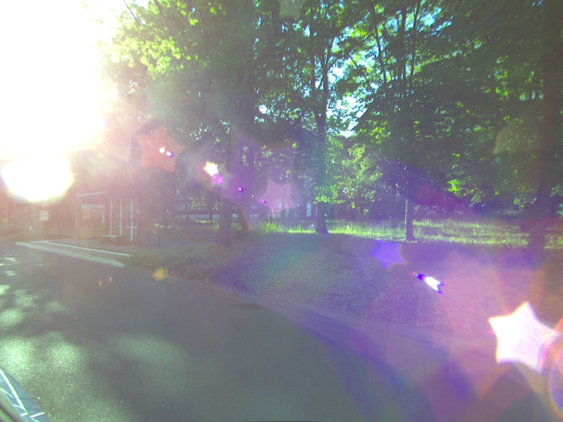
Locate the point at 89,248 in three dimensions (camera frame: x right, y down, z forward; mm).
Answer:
(-9760, 1873, 18023)

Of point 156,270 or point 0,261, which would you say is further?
point 0,261

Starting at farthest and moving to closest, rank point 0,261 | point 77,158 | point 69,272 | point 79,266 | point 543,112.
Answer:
point 77,158
point 0,261
point 79,266
point 69,272
point 543,112

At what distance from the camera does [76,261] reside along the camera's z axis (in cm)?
1373

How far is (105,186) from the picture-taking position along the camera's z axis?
86.6ft

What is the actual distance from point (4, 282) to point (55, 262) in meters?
5.08

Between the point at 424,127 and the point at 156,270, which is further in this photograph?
the point at 156,270

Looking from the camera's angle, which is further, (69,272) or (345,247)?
(345,247)

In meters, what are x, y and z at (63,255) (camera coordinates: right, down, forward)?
(-9.37, 1.85, 15.28)

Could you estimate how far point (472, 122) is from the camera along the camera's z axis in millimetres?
8679

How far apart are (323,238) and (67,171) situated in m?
19.2

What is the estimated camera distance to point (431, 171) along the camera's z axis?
9295mm

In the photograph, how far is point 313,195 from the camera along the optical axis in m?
19.4

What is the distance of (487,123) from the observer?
898 centimetres

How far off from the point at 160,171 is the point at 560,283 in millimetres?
25439

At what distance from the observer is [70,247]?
19.8 meters

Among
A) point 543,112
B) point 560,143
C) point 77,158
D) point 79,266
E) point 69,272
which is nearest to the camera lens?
point 543,112

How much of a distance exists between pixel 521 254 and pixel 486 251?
57.0 inches

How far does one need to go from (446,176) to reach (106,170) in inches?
810

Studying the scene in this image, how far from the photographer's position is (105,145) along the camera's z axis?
20.8 m

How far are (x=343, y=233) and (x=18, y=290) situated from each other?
1711 cm

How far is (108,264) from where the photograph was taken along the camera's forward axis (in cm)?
1169

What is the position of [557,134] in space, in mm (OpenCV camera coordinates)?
(6755, -1830, 8470)
